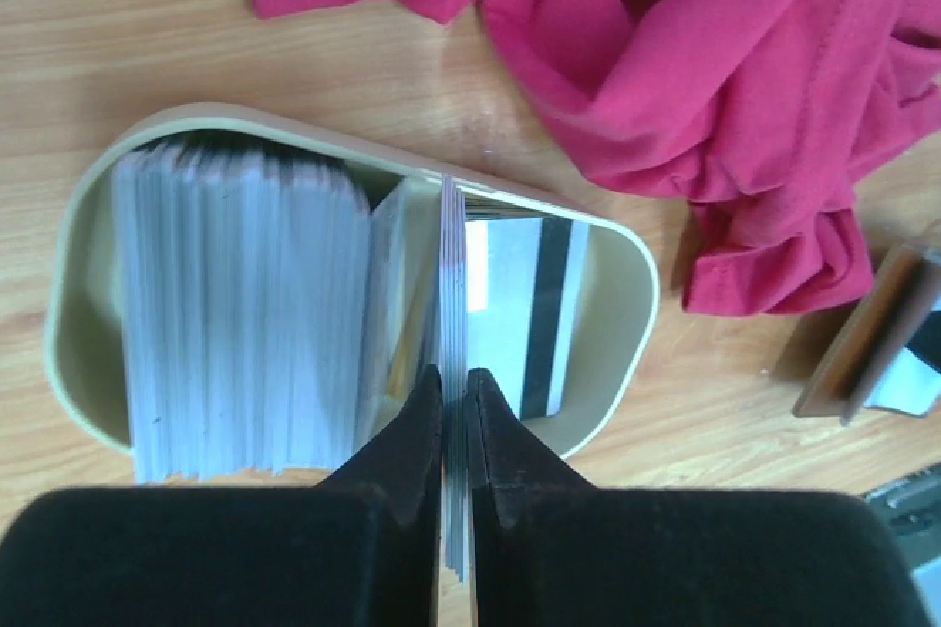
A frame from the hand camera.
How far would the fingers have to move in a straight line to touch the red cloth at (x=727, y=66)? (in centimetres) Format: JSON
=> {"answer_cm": 11.0}
